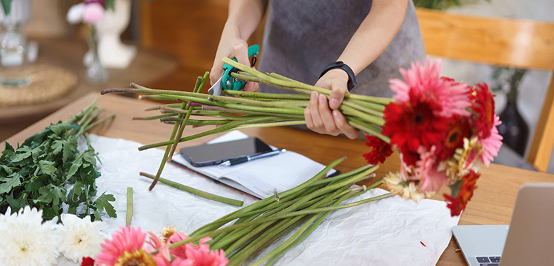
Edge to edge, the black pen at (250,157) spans 0.9 cm.
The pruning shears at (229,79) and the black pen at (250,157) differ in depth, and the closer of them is the pruning shears.
